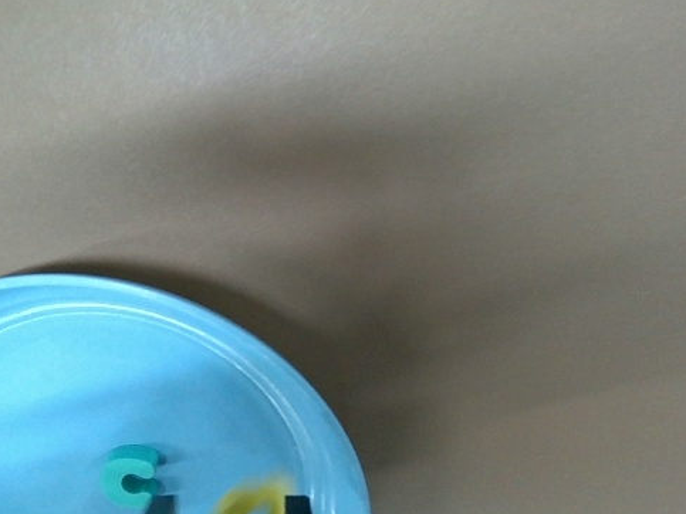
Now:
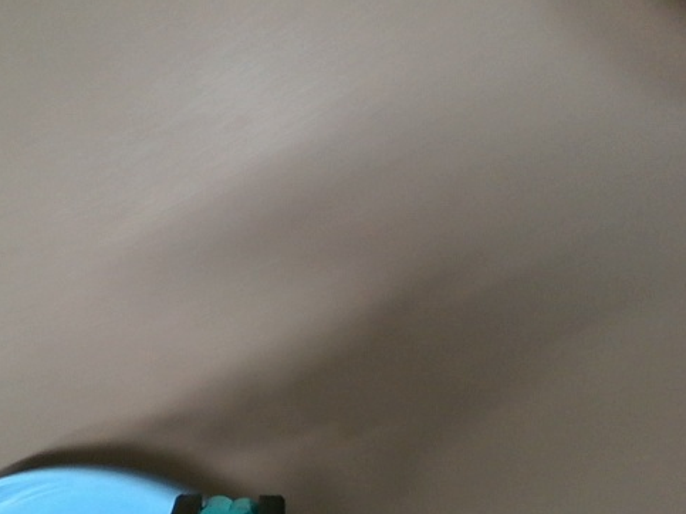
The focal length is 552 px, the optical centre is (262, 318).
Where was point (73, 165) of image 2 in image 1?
out of view
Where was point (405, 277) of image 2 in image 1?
[625, 109]
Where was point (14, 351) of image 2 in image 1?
[65, 108]
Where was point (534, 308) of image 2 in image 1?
out of view
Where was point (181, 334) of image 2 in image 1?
[306, 129]
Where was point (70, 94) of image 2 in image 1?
out of view
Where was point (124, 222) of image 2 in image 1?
out of view
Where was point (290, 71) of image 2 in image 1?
out of view
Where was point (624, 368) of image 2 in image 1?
out of view
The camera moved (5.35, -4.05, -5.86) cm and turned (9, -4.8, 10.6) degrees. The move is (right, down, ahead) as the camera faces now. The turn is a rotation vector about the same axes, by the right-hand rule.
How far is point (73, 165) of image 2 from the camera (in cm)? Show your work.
Same point in image 1: out of view, so can't triangulate
Depth by eye ~ 21.8 cm
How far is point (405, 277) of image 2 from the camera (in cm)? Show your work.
Same point in image 1: (625, 109)
Lens distortion: small
Without the rotation = (625, 109) rotated by (-9, 4.8, -10.6) degrees = (634, 128)
Disparity in x = 634 - 405 = 229 px
Pixels from centre = 634 - 262 = 372 px
Depth = (focal length * move right - pixels from centre * move ahead) / disparity = (552 * 5.35 - 372 * (-5.86)) / 229 = (2953.2 - (-2179.92)) / 229 = 5133.12 / 229 = 22.4 cm
